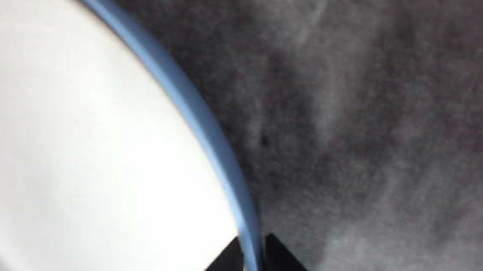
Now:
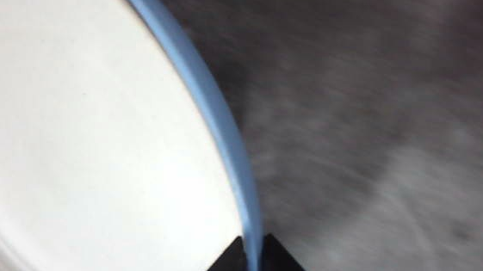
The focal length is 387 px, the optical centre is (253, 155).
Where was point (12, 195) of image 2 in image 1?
out of view
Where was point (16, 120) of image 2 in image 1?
out of view
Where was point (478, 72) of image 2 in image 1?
out of view
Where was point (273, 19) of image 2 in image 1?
out of view
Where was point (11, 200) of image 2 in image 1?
out of view
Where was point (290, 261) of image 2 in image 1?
on the gripper
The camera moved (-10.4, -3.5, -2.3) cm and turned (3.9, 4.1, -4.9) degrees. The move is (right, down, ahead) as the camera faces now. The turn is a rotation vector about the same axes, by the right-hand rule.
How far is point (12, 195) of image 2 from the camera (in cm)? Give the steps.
Match in image 1: out of view, so can't triangulate
Depth ≈ 20.2 cm
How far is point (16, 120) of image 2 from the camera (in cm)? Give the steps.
Match in image 1: out of view, so can't triangulate
Depth ≈ 17.5 cm
